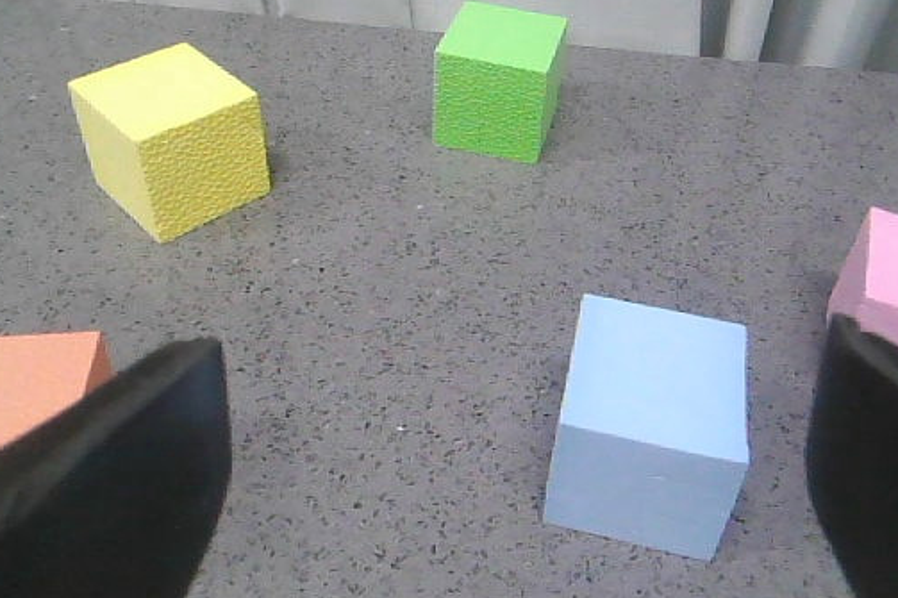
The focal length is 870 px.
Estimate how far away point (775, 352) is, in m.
0.391
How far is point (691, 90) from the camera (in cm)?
55.9
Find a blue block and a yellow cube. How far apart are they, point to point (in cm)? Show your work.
Blue block: at (650, 450), depth ~ 28.1 cm
Yellow cube: at (170, 125), depth ~ 38.6 cm
Difference across the image ~ 22.5 cm
Depth difference = 38.6 - 28.1 = 10.5 cm
Straight-line distance = sqrt(difference across the image**2 + depth difference**2) = sqrt(22.5**2 + 10.5**2) = 24.8 cm
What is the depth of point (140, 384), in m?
0.084
